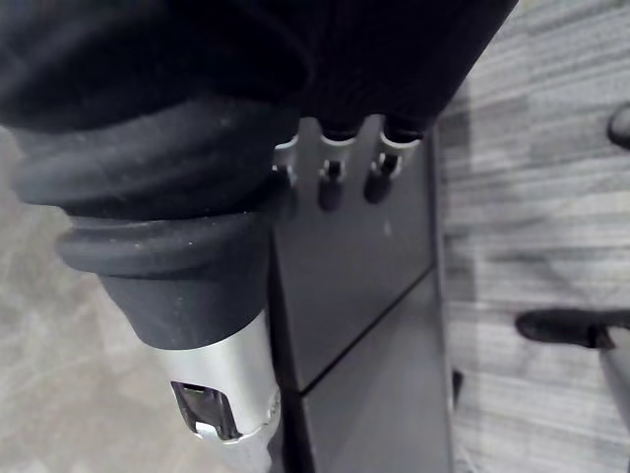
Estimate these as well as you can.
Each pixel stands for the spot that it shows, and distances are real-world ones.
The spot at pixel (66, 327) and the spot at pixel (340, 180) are 6.4 inches apart.
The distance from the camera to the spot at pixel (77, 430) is 5.7 inches.
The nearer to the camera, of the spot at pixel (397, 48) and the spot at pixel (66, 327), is the spot at pixel (397, 48).
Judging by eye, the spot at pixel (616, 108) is 17.2 inches from the camera.
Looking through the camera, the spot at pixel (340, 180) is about 7.1 inches away.
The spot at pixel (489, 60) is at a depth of 20.3 inches.
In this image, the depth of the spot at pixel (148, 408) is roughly 6.6 inches.
